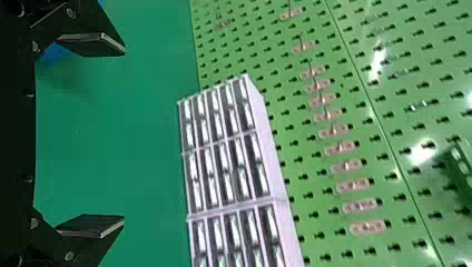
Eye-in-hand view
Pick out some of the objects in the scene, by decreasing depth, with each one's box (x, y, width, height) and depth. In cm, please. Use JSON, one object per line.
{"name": "metal pegboard hook", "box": [215, 7, 17, 23], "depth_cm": 94.4}
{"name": "metal pegboard hook", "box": [281, 0, 22, 21], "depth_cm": 82.6}
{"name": "green perforated pegboard", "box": [191, 0, 281, 267], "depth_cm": 64.2}
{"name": "white compartment box", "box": [178, 75, 126, 192], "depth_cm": 52.8}
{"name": "blue object", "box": [39, 0, 63, 65], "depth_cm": 34.8}

